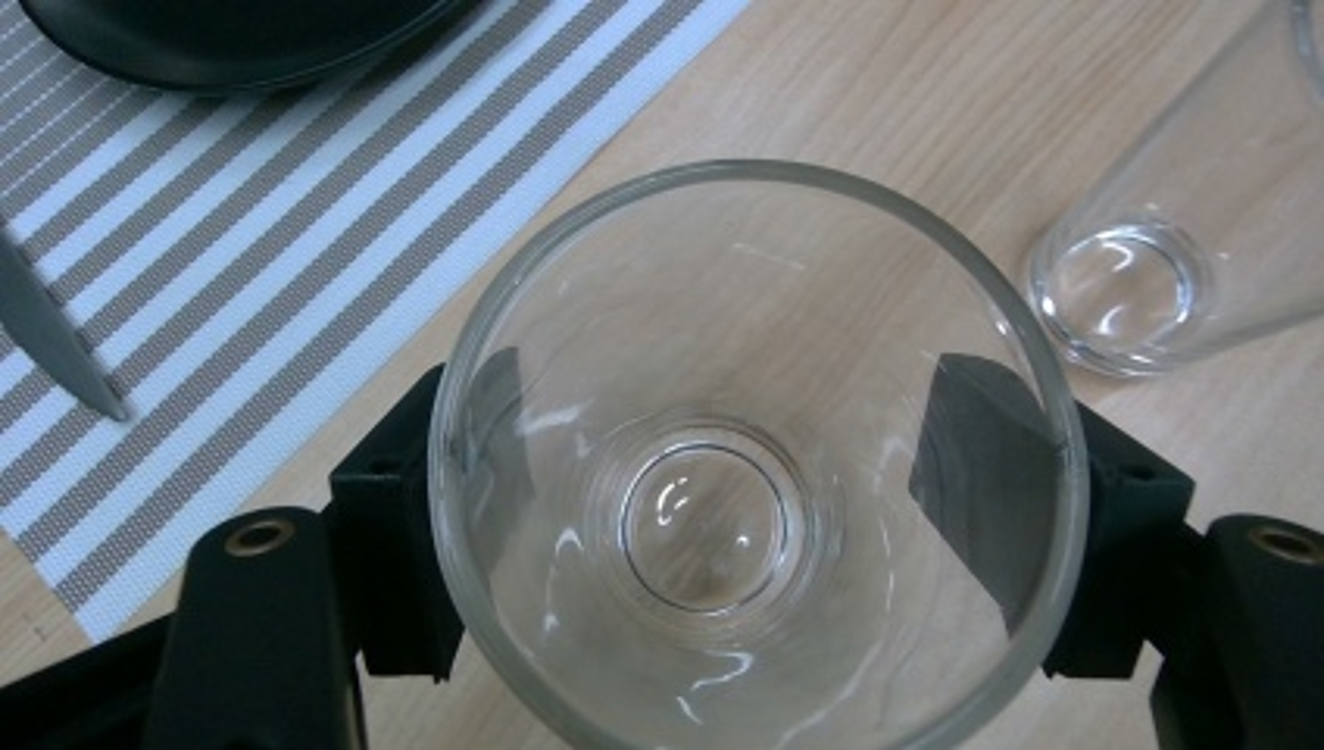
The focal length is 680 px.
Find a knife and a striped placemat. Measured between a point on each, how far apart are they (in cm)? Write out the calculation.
Knife: pixel (39, 329), depth ≈ 23.6 cm
Striped placemat: pixel (254, 229), depth ≈ 24.3 cm
Gap in the image plane ≈ 8.0 cm
Depth gap = 24.3 - 23.6 = 0.7 cm
Straight-line distance = √(gap in the image plane² + depth gap²) = √(8.0² + 0.7²) = 8.0 cm
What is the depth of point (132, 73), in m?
0.240
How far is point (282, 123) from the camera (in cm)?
25.5
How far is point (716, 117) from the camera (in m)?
0.244
